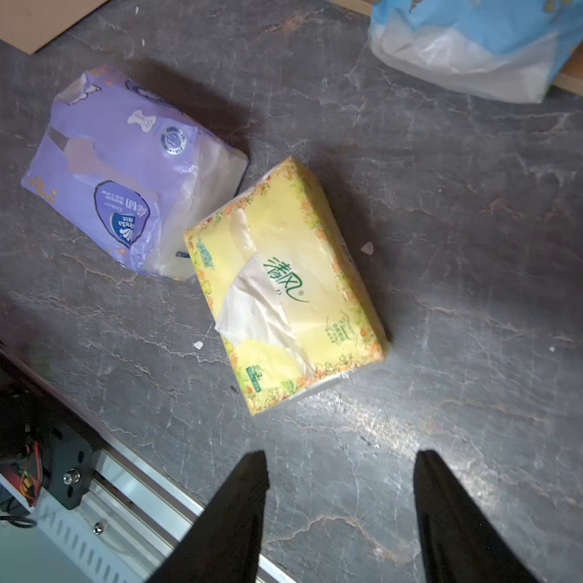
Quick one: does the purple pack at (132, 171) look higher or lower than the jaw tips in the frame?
Higher.
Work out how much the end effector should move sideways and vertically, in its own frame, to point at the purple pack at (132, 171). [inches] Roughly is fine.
Left: 5 in and up: 2 in.
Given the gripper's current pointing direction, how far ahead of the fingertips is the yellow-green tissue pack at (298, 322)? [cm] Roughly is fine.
9 cm.
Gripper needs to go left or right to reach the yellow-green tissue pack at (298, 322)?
Left.
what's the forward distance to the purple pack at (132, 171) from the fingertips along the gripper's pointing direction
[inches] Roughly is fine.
6 in.
